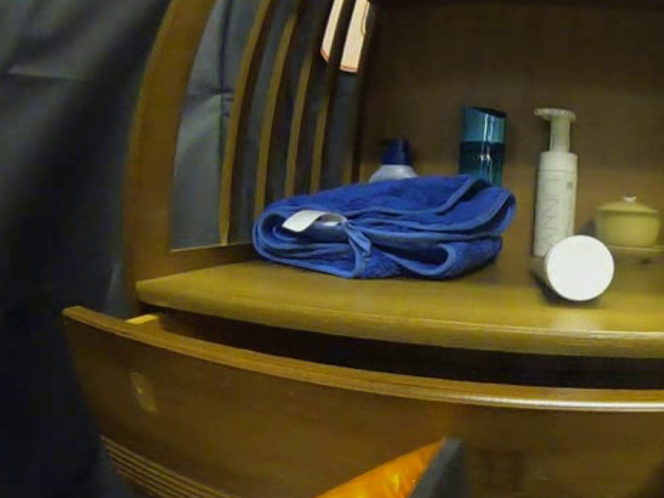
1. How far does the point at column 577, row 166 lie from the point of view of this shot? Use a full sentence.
In this image, the depth of the point at column 577, row 166 is roughly 51.4cm.
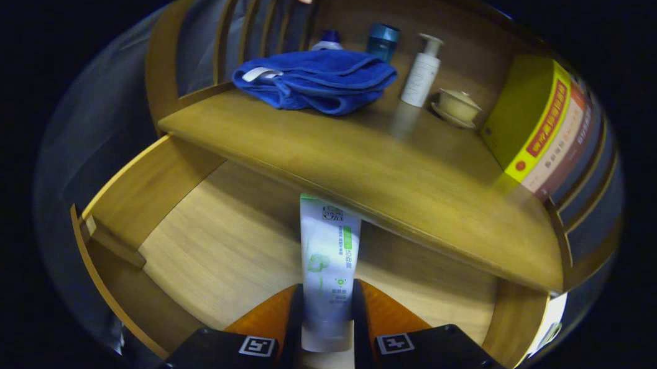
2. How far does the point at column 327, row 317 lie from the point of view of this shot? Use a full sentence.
In this image, the depth of the point at column 327, row 317 is roughly 9.7cm.
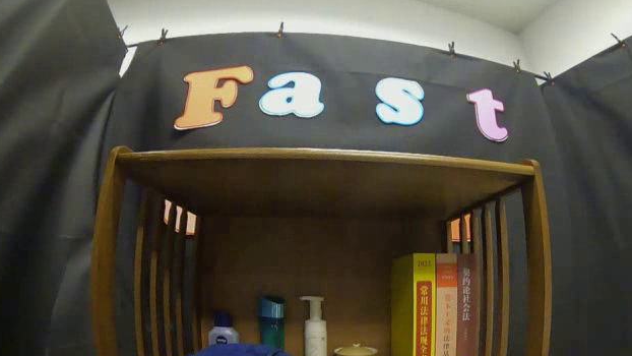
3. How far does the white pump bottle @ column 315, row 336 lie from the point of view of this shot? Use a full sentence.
In this image, the depth of the white pump bottle @ column 315, row 336 is roughly 71.1cm.
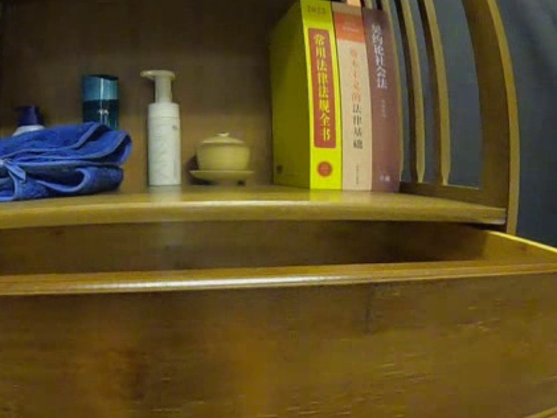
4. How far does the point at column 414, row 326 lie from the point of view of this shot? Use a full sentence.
In this image, the depth of the point at column 414, row 326 is roughly 13.2cm.
